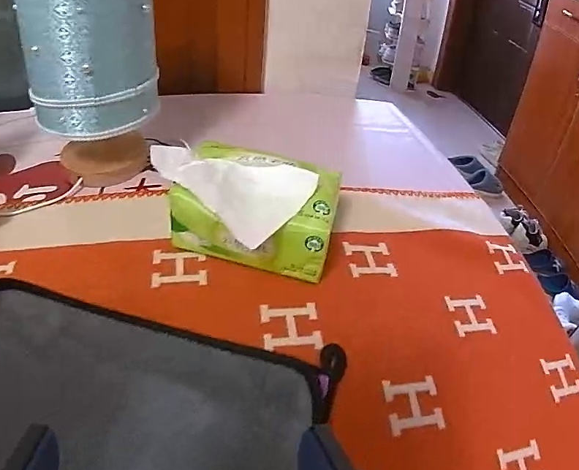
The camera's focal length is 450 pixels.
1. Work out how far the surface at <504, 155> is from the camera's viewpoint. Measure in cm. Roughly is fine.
206
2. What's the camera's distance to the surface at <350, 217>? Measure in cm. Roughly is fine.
46
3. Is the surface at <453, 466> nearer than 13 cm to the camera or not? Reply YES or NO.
NO
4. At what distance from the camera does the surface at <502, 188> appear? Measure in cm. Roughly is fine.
207
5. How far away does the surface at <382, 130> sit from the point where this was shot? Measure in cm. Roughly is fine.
64
